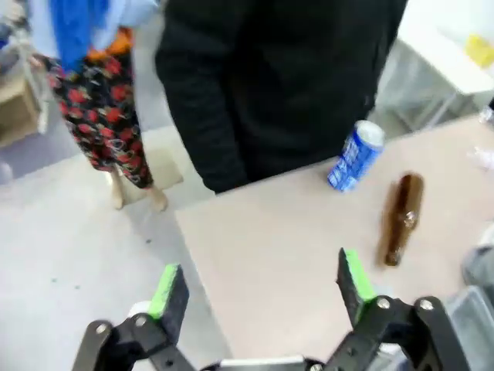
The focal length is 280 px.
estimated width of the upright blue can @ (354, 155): 49 mm.
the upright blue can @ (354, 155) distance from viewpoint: 397 mm.
